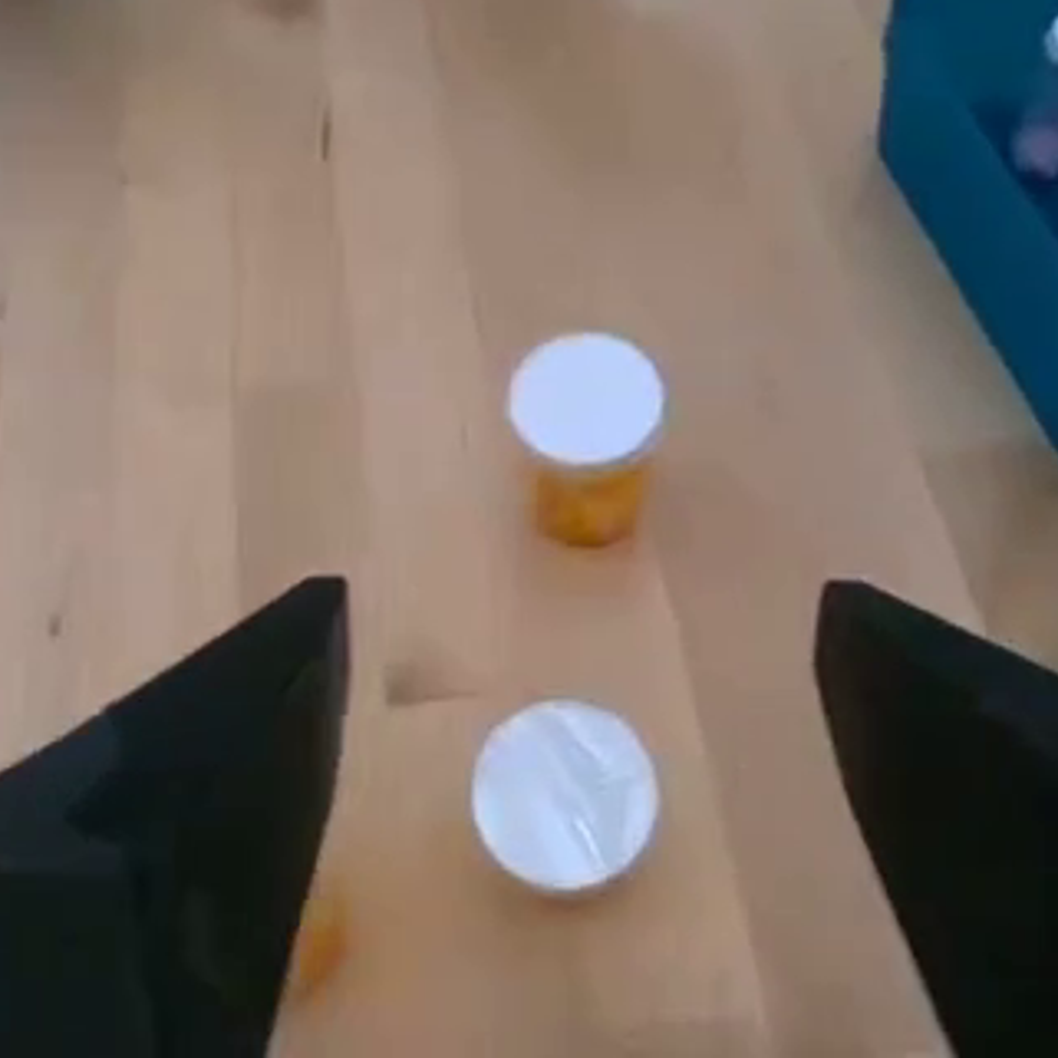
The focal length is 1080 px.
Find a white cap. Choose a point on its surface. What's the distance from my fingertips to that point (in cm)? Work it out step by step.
Where the fingertips would meet: pixel (589, 649), depth ≈ 10.9 cm
White cap: pixel (585, 393), depth ≈ 31.4 cm
Forward = object depth - fingertip depth = 31.4 - 10.9 = 20.5 cm
Right of the fingertips ≈ 1.9 cm
Down from the fingertips ≈ -4.0 cm
Total distance = sqrt(forward^2 + right^2 + down^2) = sqrt(20.5^2 + 1.9^2 + (-4.0)^2) = 21.0 cm
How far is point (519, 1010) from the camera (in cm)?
29.7
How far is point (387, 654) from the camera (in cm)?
35.0
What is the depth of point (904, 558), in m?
0.350
